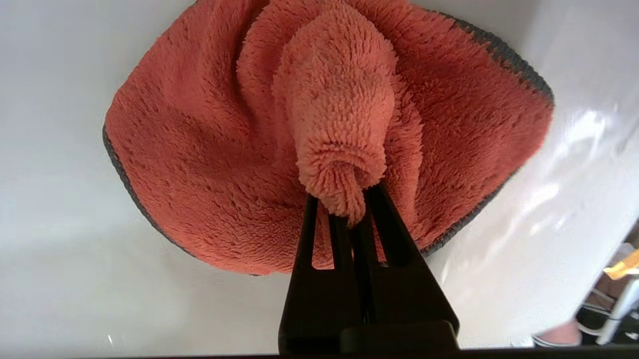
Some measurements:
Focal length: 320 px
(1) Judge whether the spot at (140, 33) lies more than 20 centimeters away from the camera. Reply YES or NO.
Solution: NO
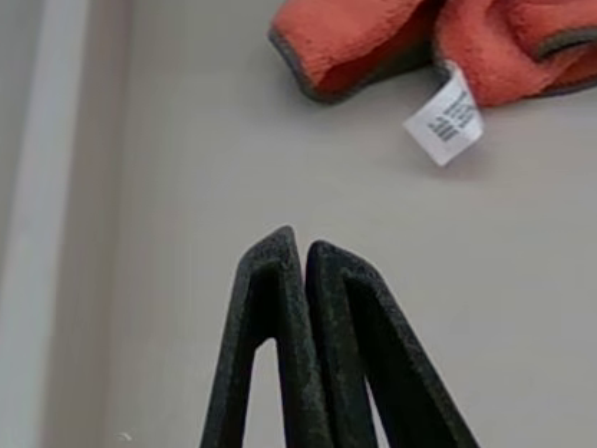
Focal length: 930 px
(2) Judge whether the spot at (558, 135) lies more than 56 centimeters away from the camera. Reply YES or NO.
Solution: NO
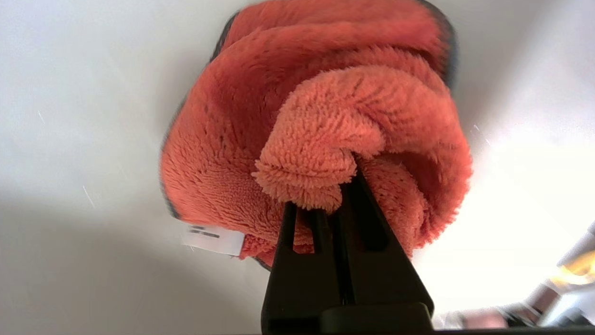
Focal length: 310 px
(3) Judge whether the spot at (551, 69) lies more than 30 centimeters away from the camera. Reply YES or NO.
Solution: NO
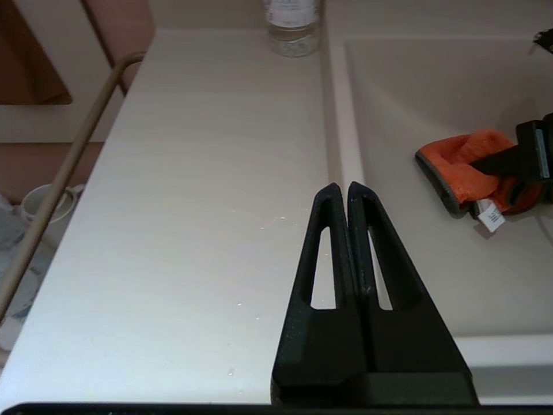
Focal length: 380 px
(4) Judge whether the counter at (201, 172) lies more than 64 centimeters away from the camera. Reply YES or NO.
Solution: NO
